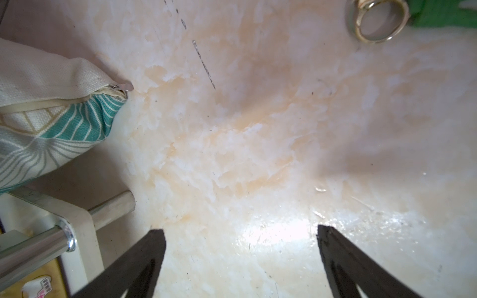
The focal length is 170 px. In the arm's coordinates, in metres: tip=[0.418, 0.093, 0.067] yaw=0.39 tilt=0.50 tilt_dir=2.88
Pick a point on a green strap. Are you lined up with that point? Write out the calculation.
Green strap: at (431, 13)
Spot straight below the gripper: (266, 198)
Offset right in the picture ≈ 0.084 m
Offset up in the picture ≈ 0.115 m
Picture right, in the arm's axes = (cos(yaw), sin(yaw)) = (cos(0.39), sin(0.39)) = (0.925, 0.380)
Picture up, in the arm's axes = (-sin(yaw), cos(yaw)) = (-0.380, 0.925)
Move = offset right × picture right + offset up × picture up = 0.084 × (0.925, 0.380) + 0.115 × (-0.380, 0.925) = (0.034, 0.138) m
New position = tip + move = (0.418, 0.093) + (0.034, 0.138) = (0.452, 0.231) m
Length of the move = √(0.034² + 0.138²) = 0.142 m
Lined up (within 0.02 m)? 0.142 ≥ 0.02, so no
